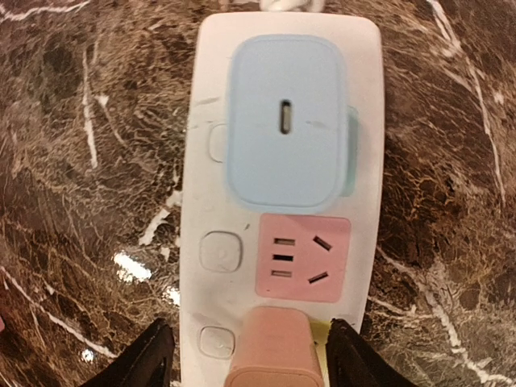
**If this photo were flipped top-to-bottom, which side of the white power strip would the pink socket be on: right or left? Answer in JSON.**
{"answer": "right"}

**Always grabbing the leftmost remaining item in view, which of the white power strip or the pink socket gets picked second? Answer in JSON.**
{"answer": "the pink socket"}

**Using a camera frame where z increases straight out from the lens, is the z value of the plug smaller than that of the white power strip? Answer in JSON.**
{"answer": "yes"}

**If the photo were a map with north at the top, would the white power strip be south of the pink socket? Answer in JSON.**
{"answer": "no"}

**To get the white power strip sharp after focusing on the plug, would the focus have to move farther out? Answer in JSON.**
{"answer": "yes"}

